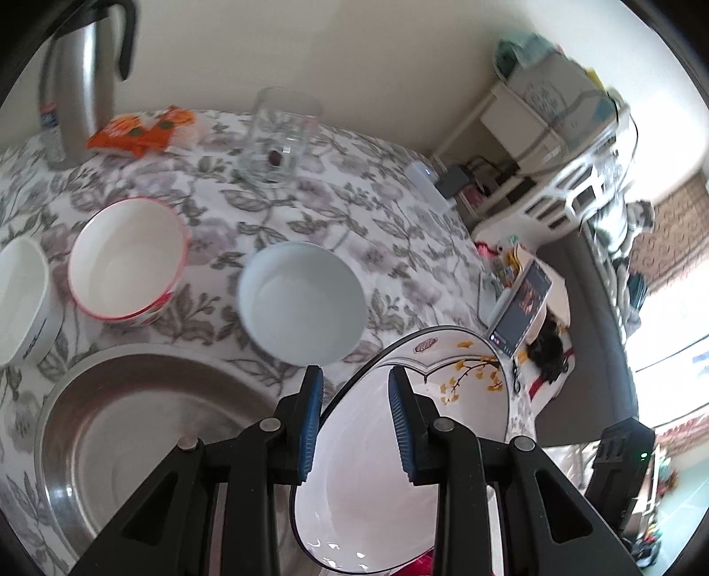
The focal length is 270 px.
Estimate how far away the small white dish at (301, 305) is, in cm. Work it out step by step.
Actual size ≈ 11.2 cm
Edge pixels: (301, 242), (301, 365)
Size in pixels = 365 - 242 = 123 px
Distance = focal length × actual size / size in pixels = 270 × 11.2 / 123 = 24.6 cm
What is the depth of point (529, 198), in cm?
39.5
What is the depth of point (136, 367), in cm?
14.1
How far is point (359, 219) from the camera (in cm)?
36.9
